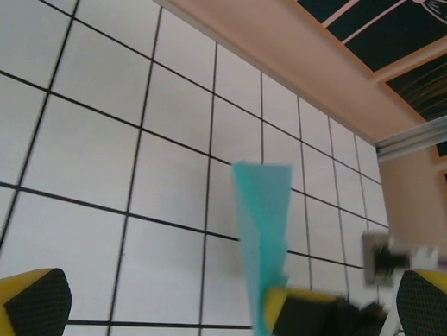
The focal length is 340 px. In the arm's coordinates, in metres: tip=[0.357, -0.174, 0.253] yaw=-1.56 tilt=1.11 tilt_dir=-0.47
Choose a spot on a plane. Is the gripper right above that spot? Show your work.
Plane: at (265, 237)
Spot straight below the gripper: (10, 311)
Error right in the image ≈ 0.181 m
Error up in the image ≈ 0.069 m
Image right, in the arm's axes = (cos(yaw), sin(yaw)) = (cos(-1.56), sin(-1.56)) = (0.011, -1.000)
Image up, in the arm's axes = (-sin(yaw), cos(yaw)) = (1.000, 0.011)
Move = error right × image right + error up × image up = 0.181 × (0.011, -1.000) + 0.069 × (1.000, 0.011) = (0.071, -0.180) m
New position = tip + move = (0.357, -0.174) + (0.071, -0.180) = (0.428, -0.354) m
Distance to move = √(0.071² + (-0.180)²) = 0.193 m
Lined up (within 0.02 m)? 0.193 ≥ 0.02, so no
